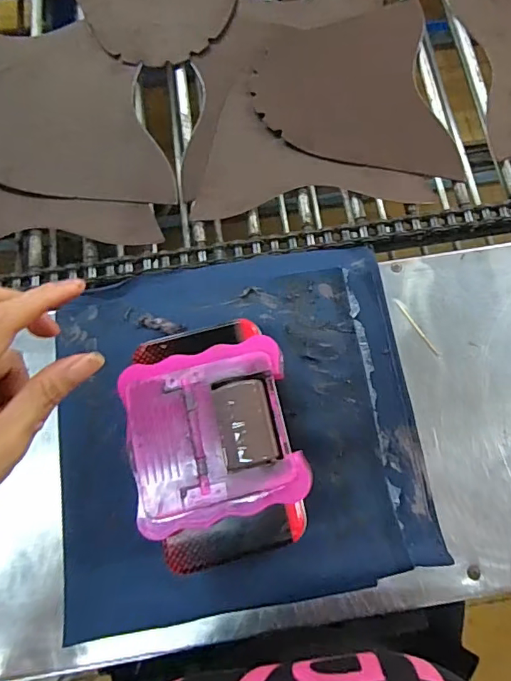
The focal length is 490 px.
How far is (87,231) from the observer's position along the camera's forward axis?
516mm

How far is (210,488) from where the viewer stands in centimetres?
31.2

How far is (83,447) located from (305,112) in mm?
413

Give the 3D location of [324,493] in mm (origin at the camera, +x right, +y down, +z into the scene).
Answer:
(59, 124, 414)

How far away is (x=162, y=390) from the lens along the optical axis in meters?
0.33

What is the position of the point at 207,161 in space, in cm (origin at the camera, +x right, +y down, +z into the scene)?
(-5.1, -19.9, 52.1)

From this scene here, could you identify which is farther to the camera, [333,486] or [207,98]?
[207,98]

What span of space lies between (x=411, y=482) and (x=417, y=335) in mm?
131

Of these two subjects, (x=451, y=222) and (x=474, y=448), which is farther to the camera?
(x=451, y=222)

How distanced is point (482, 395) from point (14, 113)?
574mm

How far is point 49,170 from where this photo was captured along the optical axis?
0.53 m

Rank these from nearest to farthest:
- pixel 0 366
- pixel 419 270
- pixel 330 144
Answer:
pixel 0 366 < pixel 419 270 < pixel 330 144

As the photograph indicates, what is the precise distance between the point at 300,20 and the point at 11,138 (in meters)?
0.36

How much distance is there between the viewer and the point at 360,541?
0.40m

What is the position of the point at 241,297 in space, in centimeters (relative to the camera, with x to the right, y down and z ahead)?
(-1.2, -4.4, 46.6)

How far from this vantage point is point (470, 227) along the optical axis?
19.23 inches

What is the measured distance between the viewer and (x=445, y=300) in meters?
0.46

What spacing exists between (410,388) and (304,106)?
1.092 ft

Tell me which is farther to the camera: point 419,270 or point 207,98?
point 207,98

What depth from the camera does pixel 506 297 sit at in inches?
17.86

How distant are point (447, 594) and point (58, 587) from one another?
0.32 m

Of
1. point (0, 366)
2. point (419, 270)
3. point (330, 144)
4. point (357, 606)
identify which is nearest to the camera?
point (0, 366)

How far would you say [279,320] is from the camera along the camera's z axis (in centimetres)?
45.6
